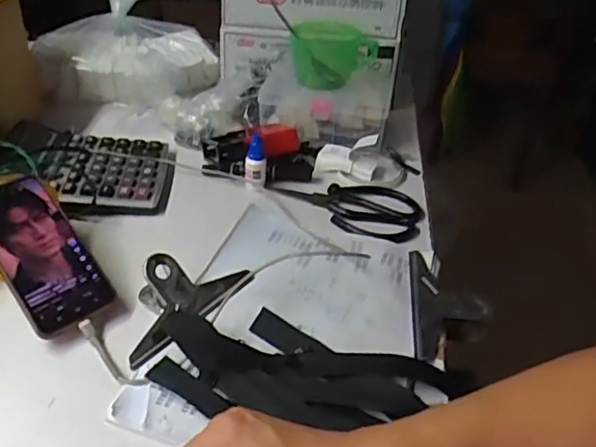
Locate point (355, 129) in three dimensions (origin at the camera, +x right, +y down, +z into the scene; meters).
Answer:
(0.080, -0.131, 0.828)

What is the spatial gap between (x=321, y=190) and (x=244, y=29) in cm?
32.8

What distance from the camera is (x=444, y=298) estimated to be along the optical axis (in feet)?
1.930

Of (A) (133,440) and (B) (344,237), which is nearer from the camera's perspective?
(A) (133,440)

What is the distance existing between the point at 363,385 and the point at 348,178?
1.127ft

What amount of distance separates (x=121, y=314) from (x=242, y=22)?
0.532m

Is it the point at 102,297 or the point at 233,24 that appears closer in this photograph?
the point at 102,297

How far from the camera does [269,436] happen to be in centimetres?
35.1

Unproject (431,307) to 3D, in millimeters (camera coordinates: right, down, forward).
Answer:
(125, 79, 578)

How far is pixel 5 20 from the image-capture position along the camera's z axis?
0.762 metres

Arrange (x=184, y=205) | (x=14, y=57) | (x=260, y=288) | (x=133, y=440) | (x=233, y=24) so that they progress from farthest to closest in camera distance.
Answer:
(x=233, y=24)
(x=14, y=57)
(x=184, y=205)
(x=260, y=288)
(x=133, y=440)

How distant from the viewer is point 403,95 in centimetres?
111.8

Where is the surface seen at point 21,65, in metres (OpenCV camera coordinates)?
(-0.394, -0.225, 0.821)

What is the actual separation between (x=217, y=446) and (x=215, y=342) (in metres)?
0.160

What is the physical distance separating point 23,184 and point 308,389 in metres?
0.337

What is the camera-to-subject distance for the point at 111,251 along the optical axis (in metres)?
0.665

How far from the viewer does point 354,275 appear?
1.948ft

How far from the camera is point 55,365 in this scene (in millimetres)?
489

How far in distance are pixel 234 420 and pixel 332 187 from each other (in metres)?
0.410

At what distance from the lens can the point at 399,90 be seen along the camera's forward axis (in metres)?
1.111

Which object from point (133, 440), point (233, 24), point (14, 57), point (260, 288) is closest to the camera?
point (133, 440)

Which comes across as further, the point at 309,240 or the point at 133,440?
the point at 309,240

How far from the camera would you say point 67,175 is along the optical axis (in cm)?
67.3
